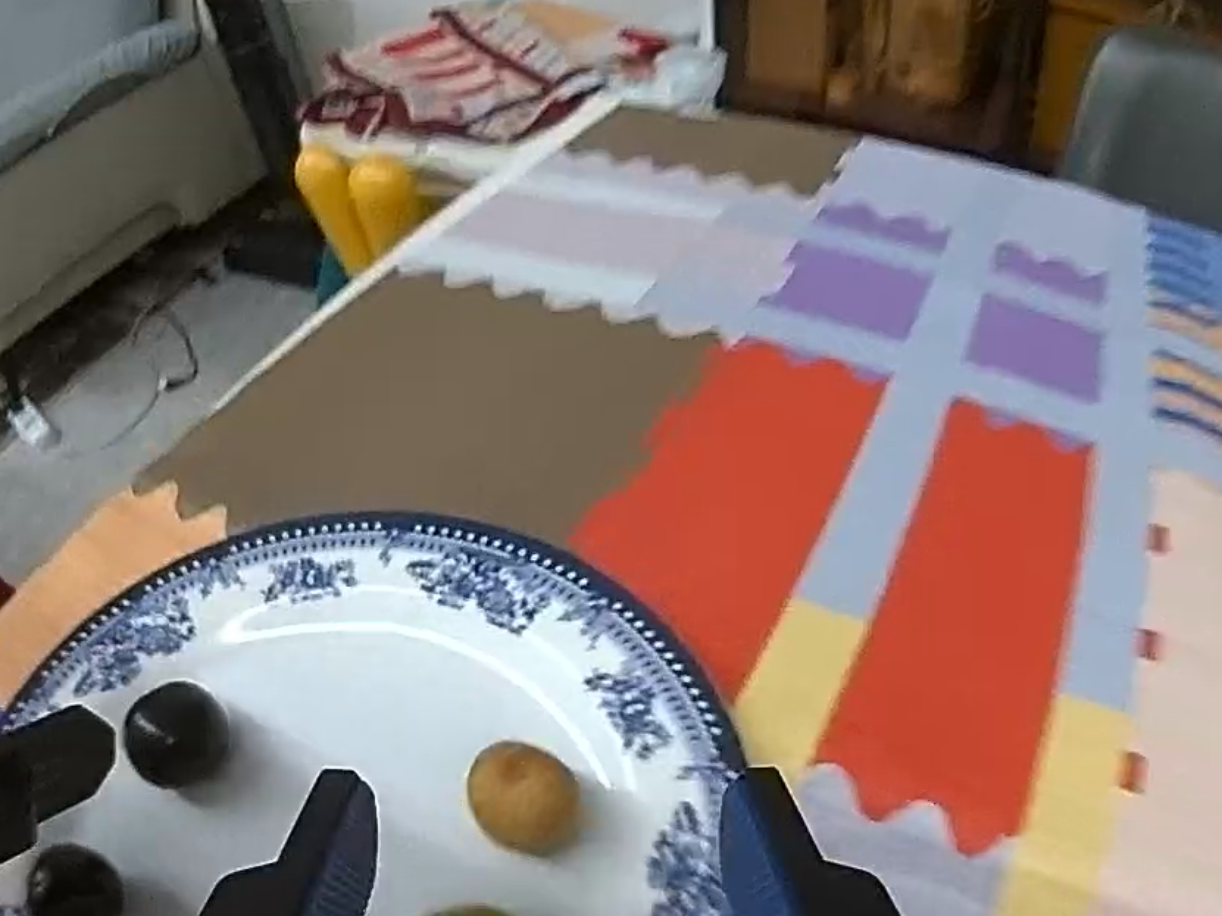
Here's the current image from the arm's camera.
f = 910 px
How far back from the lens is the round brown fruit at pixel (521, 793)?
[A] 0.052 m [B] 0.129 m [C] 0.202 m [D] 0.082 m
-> C
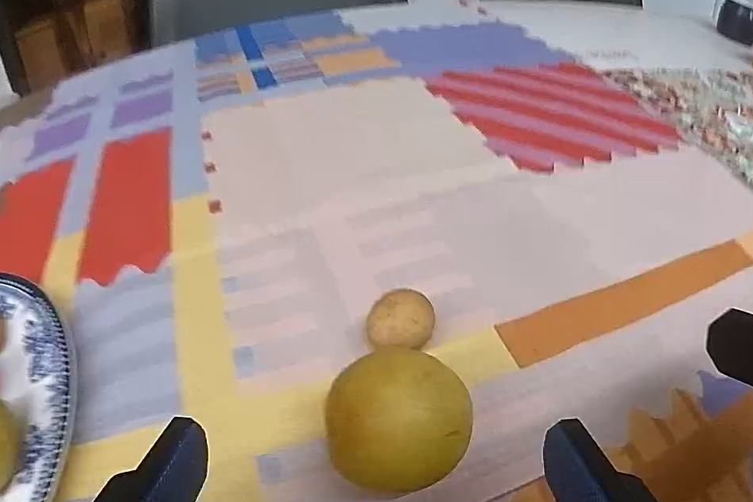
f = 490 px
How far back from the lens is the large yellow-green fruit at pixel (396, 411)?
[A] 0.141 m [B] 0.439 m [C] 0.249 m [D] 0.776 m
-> A
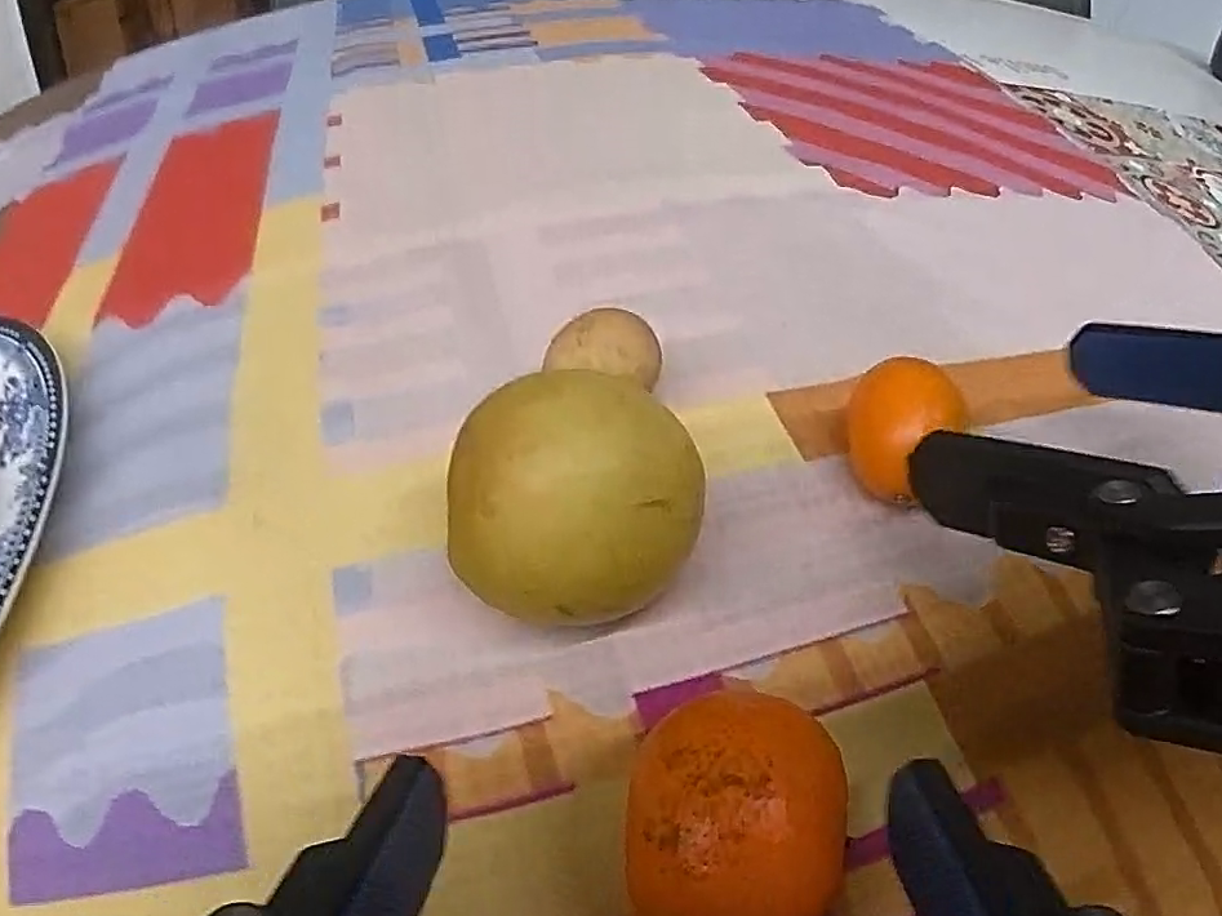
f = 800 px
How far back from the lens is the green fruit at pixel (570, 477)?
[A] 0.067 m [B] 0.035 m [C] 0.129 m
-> C
